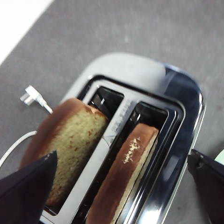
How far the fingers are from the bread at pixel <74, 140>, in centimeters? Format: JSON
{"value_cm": 9.8}
